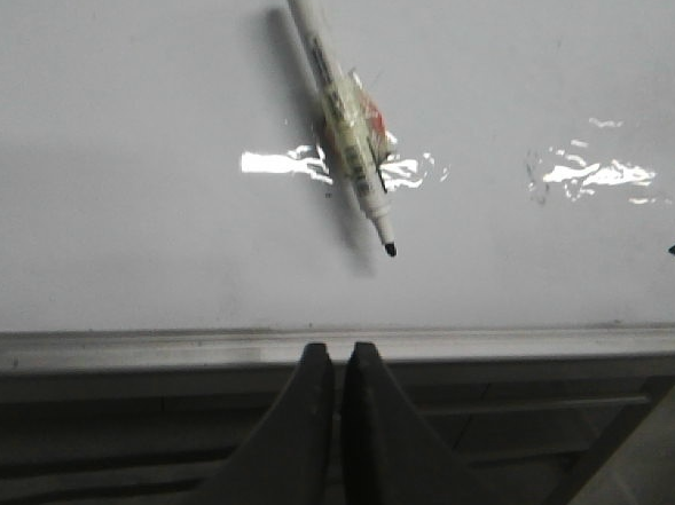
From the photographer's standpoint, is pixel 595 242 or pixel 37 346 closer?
pixel 37 346

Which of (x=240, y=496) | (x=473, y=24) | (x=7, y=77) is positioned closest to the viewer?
(x=240, y=496)

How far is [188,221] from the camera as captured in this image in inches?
10.18

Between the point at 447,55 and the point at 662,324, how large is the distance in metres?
0.201

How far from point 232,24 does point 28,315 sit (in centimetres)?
15.6

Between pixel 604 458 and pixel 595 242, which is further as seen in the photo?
pixel 604 458

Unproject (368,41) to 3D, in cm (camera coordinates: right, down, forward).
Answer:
(1.5, -10.1, 26.8)

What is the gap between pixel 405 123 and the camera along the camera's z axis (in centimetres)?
27.8

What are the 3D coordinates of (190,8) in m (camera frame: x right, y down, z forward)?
(-0.065, -0.108, 0.248)

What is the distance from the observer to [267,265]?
0.889 ft

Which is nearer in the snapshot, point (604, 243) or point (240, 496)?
point (240, 496)

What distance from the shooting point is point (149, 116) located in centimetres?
24.9

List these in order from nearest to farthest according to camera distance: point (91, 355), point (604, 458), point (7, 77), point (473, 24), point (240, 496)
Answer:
point (240, 496), point (7, 77), point (91, 355), point (473, 24), point (604, 458)

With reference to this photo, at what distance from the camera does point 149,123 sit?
0.818 feet

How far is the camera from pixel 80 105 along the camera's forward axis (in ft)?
0.794

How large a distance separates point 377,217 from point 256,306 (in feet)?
0.238

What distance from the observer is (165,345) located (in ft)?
0.871

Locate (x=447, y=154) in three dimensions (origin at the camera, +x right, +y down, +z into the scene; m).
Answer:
(0.056, -0.050, 0.285)

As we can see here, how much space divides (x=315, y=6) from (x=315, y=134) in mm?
58

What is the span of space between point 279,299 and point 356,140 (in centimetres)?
8.6

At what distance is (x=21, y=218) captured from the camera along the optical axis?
242 mm

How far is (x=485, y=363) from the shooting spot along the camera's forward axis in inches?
12.00

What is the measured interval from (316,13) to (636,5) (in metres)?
0.181
